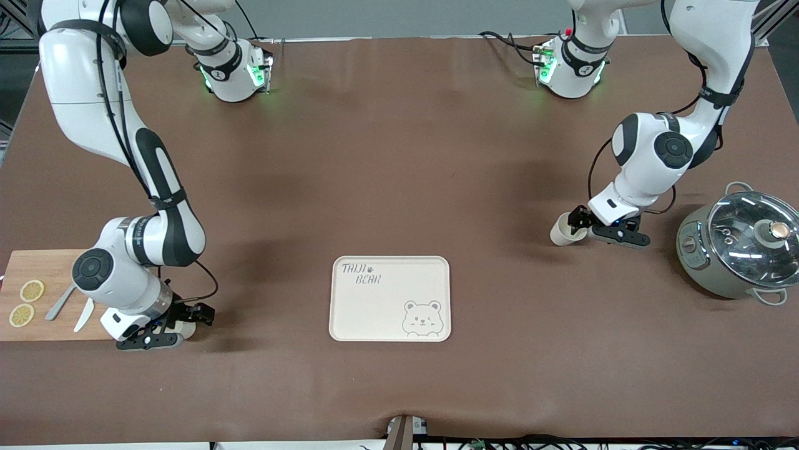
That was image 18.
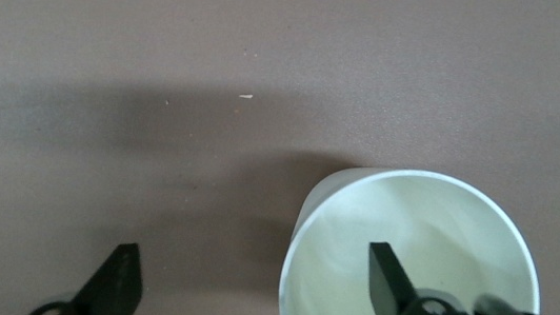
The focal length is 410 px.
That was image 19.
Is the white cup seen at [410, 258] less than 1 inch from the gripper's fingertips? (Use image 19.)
no

